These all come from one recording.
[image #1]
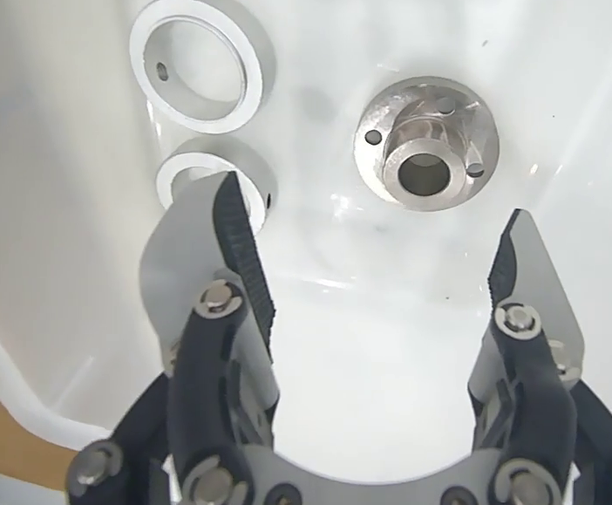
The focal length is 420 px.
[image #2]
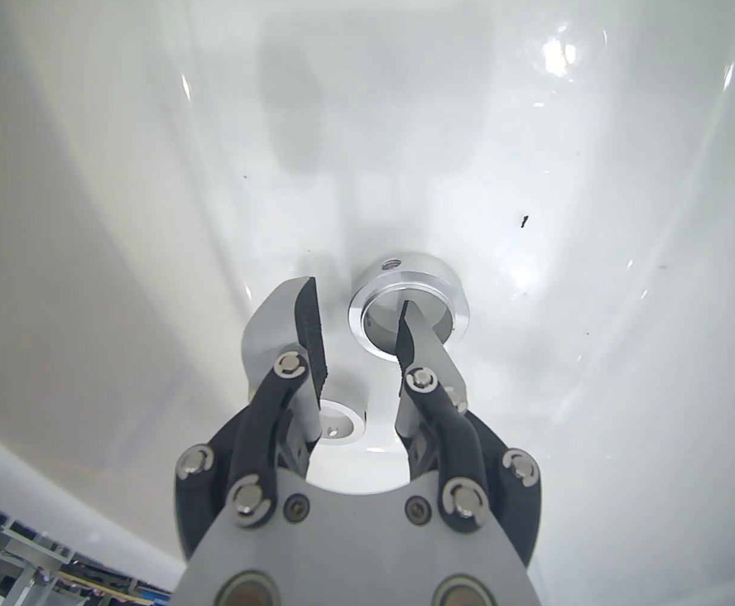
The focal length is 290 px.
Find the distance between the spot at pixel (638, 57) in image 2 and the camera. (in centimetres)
7.5

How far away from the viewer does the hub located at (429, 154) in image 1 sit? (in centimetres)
14.1

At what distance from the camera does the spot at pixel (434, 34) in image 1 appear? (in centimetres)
13.2

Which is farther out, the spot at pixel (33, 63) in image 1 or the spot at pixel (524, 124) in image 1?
spot at pixel (33, 63) in image 1

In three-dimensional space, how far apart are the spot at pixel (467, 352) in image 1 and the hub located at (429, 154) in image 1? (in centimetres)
15.2

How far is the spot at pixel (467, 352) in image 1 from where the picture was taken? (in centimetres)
24.6

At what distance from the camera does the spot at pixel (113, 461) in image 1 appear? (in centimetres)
7.6

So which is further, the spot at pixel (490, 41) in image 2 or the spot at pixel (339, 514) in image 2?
spot at pixel (490, 41) in image 2

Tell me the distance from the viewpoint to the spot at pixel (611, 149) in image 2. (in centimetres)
9.0

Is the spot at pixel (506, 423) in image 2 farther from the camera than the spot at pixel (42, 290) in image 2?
yep

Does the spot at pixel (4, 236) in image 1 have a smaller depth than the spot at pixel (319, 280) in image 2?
nope

